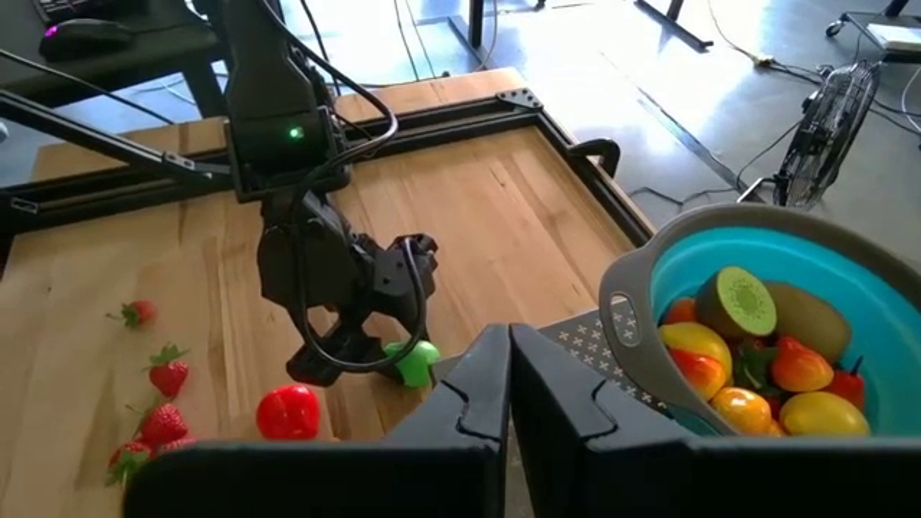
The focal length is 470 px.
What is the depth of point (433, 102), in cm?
78.4
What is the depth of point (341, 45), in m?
2.705
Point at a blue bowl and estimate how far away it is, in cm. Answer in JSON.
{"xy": [797, 251], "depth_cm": 33.7}
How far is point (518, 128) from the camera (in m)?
0.753
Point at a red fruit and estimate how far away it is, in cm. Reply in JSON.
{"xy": [289, 407], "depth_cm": 41.8}
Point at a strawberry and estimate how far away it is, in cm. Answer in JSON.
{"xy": [167, 374], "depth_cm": 43.9}
